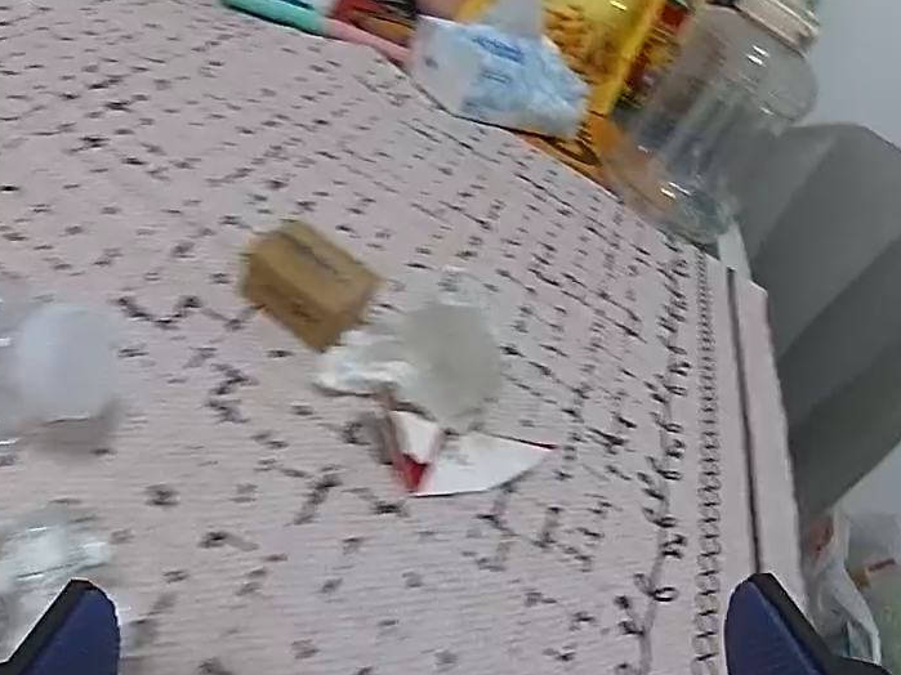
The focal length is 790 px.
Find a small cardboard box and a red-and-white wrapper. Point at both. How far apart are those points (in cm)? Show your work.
Small cardboard box: at (310, 285), depth ~ 29.6 cm
Red-and-white wrapper: at (471, 459), depth ~ 30.1 cm
Offset across the image ~ 9.0 cm
Depth offset = 30.1 - 29.6 = 0.5 cm
Total distance = sqrt(offset across the image**2 + depth offset**2) = sqrt(9.0**2 + 0.5**2) = 9.0 cm
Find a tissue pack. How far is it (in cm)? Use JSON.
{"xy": [496, 72], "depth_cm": 56.6}
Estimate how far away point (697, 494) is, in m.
0.35
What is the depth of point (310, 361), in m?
0.30
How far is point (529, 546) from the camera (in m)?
0.28
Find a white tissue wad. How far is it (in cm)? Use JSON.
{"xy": [432, 356], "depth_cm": 27.8}
